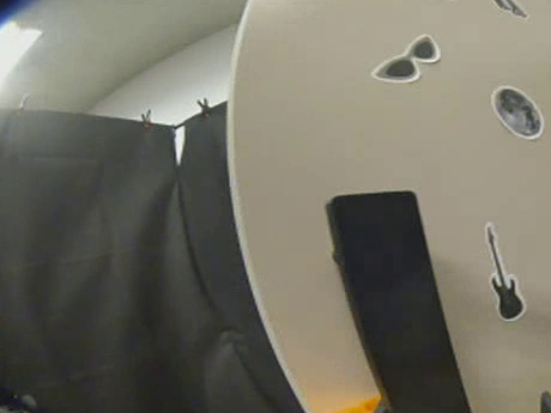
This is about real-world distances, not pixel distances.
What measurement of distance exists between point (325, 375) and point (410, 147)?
4.75 inches

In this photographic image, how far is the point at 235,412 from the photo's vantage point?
3.392 ft

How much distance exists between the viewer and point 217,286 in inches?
44.93

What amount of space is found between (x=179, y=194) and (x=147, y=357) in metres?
0.61

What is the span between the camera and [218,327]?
43.73 inches

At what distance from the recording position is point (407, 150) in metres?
0.17

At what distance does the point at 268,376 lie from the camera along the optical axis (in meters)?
1.01

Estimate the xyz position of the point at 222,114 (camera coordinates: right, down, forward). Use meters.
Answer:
(-0.215, -0.360, 1.333)

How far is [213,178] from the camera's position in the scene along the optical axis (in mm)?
1253

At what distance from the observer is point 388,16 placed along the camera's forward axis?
197mm

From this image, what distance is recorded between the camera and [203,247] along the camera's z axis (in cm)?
119.9

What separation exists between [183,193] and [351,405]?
1.22 m

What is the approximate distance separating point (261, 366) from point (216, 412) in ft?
0.89

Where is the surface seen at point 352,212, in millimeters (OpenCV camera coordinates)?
(28, 3, 137)

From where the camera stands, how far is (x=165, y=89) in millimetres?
1559

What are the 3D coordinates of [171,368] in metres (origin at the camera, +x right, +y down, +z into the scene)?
(-0.400, 0.555, 1.153)
